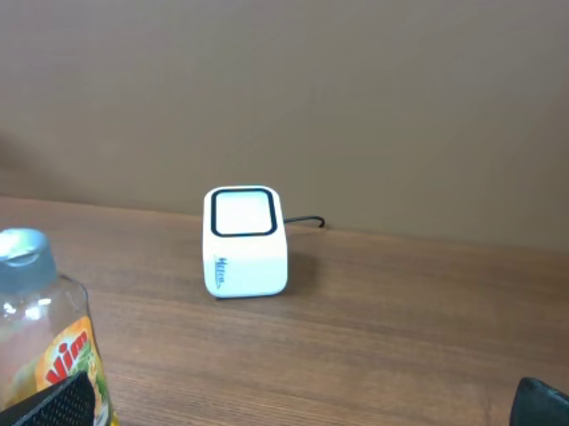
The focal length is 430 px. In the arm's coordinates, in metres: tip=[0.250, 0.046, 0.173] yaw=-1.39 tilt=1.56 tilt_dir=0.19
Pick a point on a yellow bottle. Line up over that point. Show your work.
Yellow bottle: pixel (38, 341)
Going straight down, the gripper lands: below the picture
Offset right in the picture ≈ -0.139 m
Offset up in the picture ≈ 0.111 m
Picture right, in the arm's axes = (cos(yaw), sin(yaw)) = (cos(-1.39), sin(-1.39)) = (0.180, -0.984)
Picture up, in the arm's axes = (-sin(yaw), cos(yaw)) = (0.984, 0.180)
Move = offset right · picture right + offset up · picture up = -0.139 · (0.180, -0.984) + 0.111 · (0.984, 0.180) = (0.084, 0.157) m
New position = tip + move = (0.250, 0.046) + (0.084, 0.157) = (0.334, 0.203) m
Length of the move = √(0.084² + 0.157²) = 0.178 m
Lined up before the move (within 0.02 m)? 0.178 ≥ 0.02, so no
